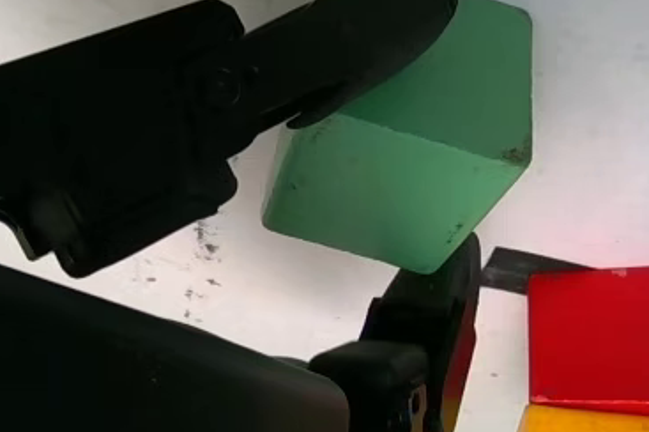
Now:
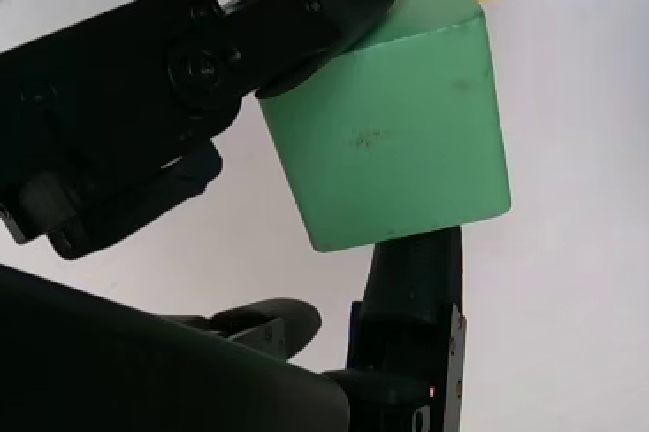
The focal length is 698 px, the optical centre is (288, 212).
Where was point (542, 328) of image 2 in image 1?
out of view
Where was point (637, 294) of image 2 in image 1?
out of view
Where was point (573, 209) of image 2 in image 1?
out of view
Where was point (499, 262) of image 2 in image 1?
out of view
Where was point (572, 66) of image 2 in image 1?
out of view
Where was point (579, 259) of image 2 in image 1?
out of view
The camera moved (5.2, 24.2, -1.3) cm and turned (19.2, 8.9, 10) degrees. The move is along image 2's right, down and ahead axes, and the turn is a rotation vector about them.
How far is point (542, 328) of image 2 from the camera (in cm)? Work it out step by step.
Same point in image 1: out of view, so can't triangulate
Depth ≈ 43.2 cm
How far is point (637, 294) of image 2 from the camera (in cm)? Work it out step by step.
Same point in image 1: out of view, so can't triangulate
Depth ≈ 41.8 cm
